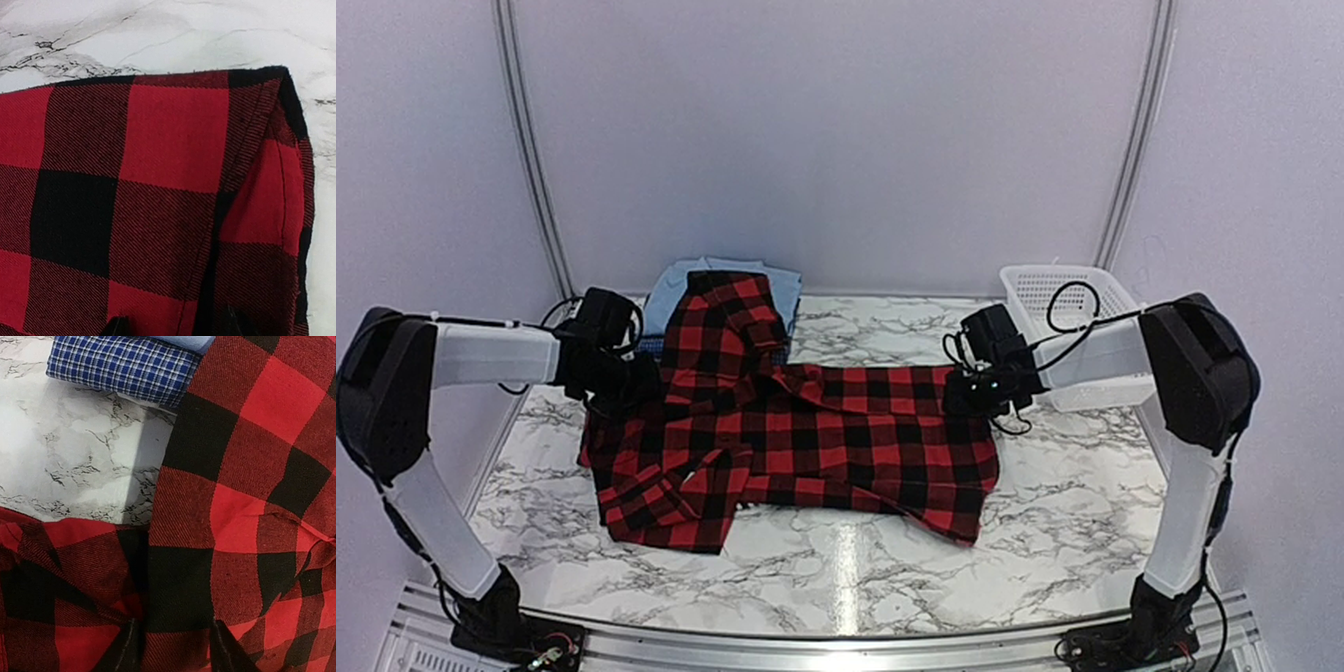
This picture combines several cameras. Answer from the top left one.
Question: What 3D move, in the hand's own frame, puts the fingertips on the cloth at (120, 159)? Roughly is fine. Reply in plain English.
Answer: The end effector reaches the cloth at (120, 159) with its fingertips after moving 20 millimeters to the left, 52 millimeters up and 38 millimeters forward.

